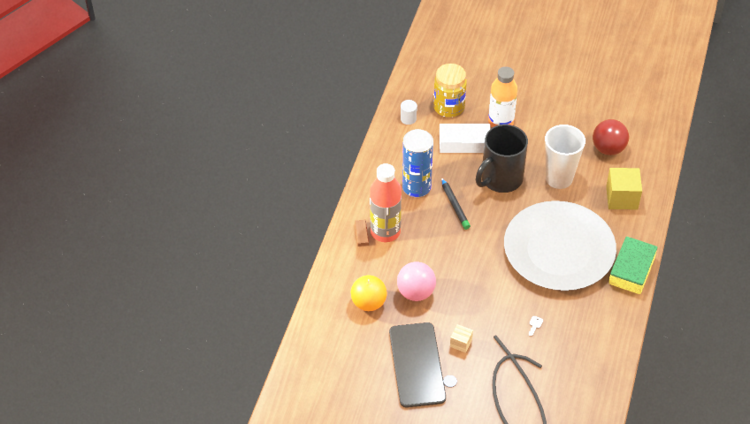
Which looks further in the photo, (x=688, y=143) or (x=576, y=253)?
(x=688, y=143)

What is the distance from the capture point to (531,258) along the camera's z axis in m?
2.44

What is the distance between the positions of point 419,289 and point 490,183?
29.4cm

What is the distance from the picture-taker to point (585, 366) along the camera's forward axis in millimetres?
2310

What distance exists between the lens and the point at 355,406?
2.26m

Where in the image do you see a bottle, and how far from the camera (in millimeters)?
[502, 98], 2565 millimeters

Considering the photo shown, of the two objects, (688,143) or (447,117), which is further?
(688,143)

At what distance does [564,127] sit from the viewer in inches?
98.40

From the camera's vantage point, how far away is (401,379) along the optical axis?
89.99 inches

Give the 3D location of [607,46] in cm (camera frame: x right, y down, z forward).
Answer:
(46.2, -33.0, 277.2)

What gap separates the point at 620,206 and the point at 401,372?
0.53 m

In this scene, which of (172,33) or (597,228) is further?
(172,33)

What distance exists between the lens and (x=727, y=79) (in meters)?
4.00

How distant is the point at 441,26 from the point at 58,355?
132.0 centimetres

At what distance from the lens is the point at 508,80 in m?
2.54

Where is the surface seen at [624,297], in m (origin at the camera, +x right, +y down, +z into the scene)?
(0.429, 0.147, 2.396)

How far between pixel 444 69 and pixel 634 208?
1.430ft

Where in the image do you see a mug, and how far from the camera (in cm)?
(503,159), 246.8 cm

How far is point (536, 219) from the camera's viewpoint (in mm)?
2488
